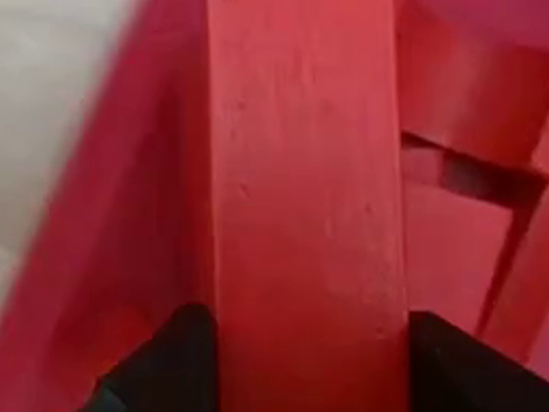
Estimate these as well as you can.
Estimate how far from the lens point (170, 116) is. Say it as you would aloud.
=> one hundred seventy-four millimetres
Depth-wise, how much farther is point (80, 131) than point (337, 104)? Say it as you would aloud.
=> eighty-one millimetres
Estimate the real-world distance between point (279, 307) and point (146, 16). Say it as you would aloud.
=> one hundred six millimetres
